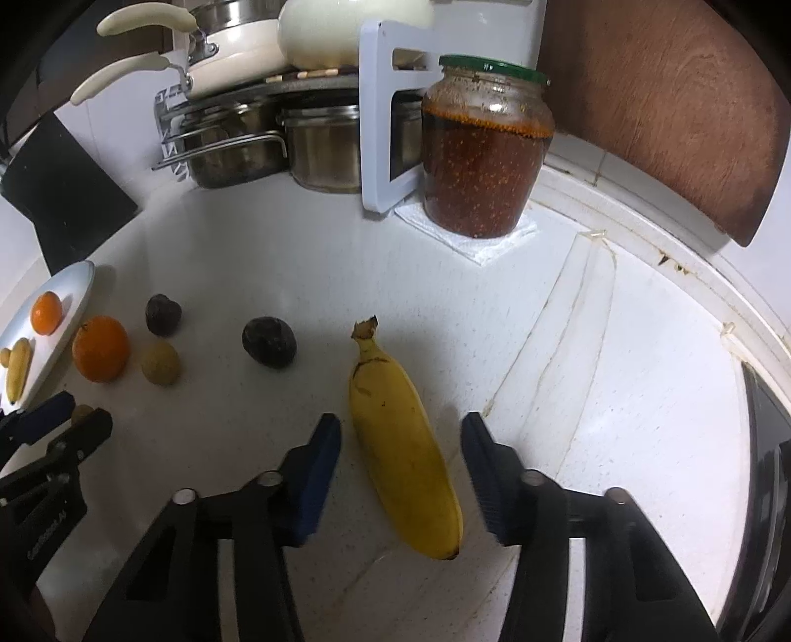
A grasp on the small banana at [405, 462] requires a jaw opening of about 29 millimetres.
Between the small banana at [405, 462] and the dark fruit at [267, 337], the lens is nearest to the small banana.
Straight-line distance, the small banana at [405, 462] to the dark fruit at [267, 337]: 89 millimetres.
